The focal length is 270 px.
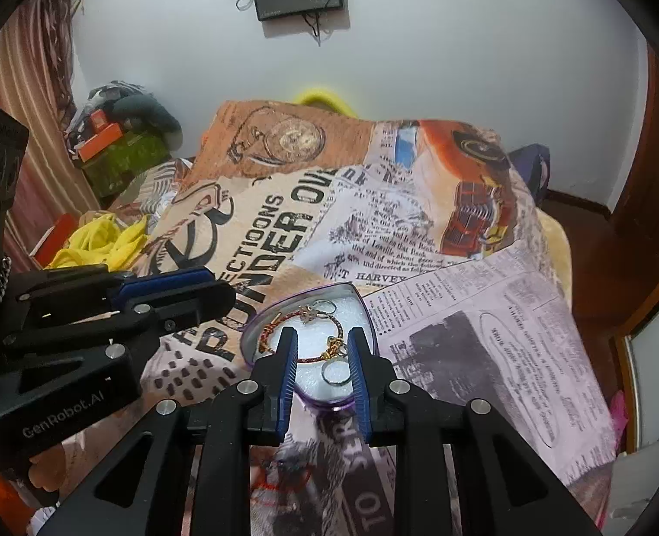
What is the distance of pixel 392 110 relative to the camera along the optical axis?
1128 millimetres

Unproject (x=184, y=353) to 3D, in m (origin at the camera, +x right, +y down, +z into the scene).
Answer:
(-0.128, 0.076, 0.203)

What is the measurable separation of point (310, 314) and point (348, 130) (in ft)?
1.808

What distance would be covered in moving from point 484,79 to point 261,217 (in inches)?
51.53

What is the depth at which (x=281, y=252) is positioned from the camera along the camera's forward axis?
274 millimetres

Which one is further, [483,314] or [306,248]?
[306,248]

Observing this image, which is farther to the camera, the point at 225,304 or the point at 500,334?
the point at 500,334

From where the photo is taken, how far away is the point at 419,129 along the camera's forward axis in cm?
58.2

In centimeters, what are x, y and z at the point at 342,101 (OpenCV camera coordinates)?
(6.9, -82.0, 113.3)

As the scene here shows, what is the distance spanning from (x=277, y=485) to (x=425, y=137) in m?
0.662

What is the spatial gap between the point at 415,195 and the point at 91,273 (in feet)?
1.175

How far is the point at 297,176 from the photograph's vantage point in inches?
13.60

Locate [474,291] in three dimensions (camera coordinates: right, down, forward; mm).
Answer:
(135, 21, 222)

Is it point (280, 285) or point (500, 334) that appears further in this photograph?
point (280, 285)

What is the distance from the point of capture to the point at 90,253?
0.425 meters

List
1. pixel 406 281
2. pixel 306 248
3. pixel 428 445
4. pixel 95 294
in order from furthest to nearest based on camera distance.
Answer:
pixel 306 248
pixel 406 281
pixel 95 294
pixel 428 445

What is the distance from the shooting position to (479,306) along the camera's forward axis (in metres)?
0.207

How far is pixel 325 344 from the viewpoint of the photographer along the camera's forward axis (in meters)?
0.186

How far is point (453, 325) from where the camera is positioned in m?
0.200

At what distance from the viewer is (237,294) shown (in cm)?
23.3

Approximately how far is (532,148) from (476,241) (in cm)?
116.2

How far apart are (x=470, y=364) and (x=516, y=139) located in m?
1.467

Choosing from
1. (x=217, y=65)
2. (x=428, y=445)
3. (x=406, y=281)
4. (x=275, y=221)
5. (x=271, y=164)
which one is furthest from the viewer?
(x=217, y=65)
